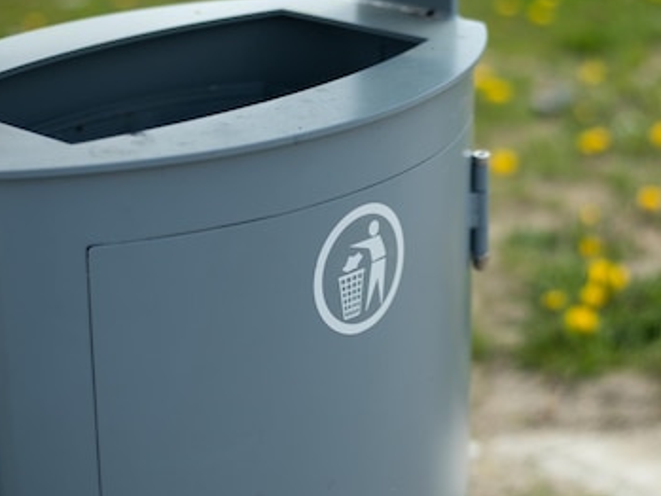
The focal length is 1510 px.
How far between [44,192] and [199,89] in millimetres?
785

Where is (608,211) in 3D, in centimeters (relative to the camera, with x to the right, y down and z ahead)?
(82, -11, 440)

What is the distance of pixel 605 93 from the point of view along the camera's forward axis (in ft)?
16.6

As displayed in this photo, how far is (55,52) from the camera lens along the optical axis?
7.72 ft

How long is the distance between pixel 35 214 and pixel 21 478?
354 millimetres

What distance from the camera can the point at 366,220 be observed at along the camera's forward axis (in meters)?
2.06

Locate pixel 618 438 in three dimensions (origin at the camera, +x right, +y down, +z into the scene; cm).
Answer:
(66, 44, 347)

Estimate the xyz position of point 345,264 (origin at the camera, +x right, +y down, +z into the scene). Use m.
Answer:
(0.02, 0.02, 2.04)

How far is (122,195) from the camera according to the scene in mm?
1847

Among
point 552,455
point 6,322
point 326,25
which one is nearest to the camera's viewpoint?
point 6,322

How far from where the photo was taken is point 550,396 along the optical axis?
3641 millimetres

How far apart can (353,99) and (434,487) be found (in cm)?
67

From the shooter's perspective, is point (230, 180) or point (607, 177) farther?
point (607, 177)

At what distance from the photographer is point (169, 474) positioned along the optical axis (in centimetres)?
198

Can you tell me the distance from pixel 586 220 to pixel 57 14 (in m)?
2.52

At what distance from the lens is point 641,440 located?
3452 millimetres

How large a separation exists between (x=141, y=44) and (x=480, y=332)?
1.65m

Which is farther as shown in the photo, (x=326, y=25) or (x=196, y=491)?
(x=326, y=25)

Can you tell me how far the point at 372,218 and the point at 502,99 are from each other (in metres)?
3.05

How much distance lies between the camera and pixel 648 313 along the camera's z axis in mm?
3813

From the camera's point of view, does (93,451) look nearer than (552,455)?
Yes

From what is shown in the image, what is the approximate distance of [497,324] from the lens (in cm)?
394

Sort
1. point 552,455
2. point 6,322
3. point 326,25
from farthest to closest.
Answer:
point 552,455 → point 326,25 → point 6,322
